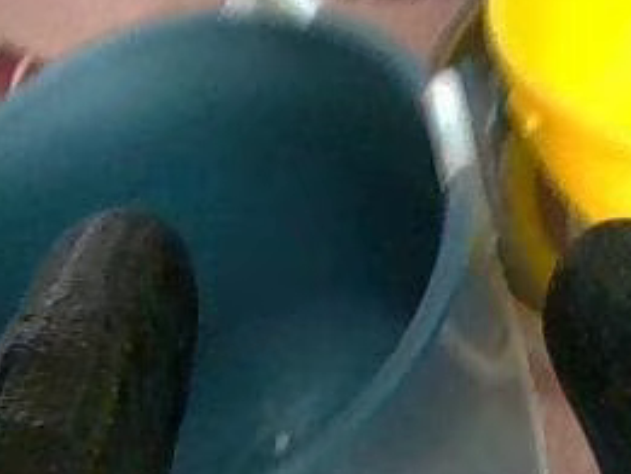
Operator: Are the camera and point (x=612, y=25) separated by more than 3.7 inches?
Options: No | Yes
Robot: Yes
Operator: Give me the depth of point (x=233, y=68).
Options: 14.9 inches | 6.0 inches | 9.5 inches | 3.8 inches
Robot: 6.0 inches
Operator: Am I right that point (x=361, y=32) is closer to the camera than point (x=88, y=146), or not?
Options: Yes | No
Robot: Yes
Operator: What's the range from the camera to point (x=1, y=431)?
Options: 2.6 inches | 3.8 inches
Robot: 2.6 inches
Operator: Please tell me the depth of point (x=257, y=18) as seen from the camera.
Options: 5.6 inches | 3.0 inches
Robot: 5.6 inches
Operator: Camera-to-point (x=90, y=378) range?
Options: 4.8 inches | 2.8 inches
Robot: 2.8 inches
Operator: I need the actual distance from point (x=612, y=25) to point (x=361, y=32), not the on-screen one.
Options: 1.3 inches | 2.1 inches | 3.6 inches | 0.8 inches
Robot: 3.6 inches
